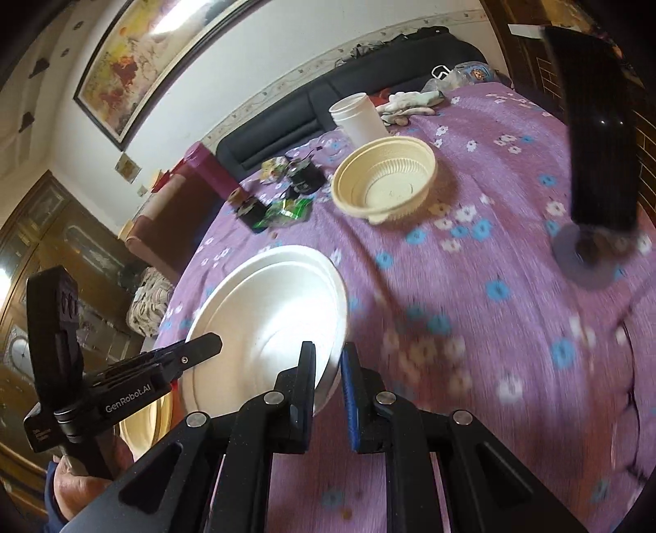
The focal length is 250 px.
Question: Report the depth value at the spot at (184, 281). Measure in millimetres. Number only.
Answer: 550

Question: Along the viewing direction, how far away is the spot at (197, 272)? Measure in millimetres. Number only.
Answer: 538

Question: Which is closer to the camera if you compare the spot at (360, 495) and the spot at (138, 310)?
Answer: spot at (360, 495)

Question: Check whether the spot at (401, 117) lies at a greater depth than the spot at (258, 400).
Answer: Yep.

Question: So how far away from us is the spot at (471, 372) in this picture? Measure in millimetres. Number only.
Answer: 168

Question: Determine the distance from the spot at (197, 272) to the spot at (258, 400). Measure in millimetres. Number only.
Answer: 540

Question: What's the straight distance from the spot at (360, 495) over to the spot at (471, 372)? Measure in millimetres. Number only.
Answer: 137

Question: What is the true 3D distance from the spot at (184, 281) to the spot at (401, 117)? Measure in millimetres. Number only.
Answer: 628

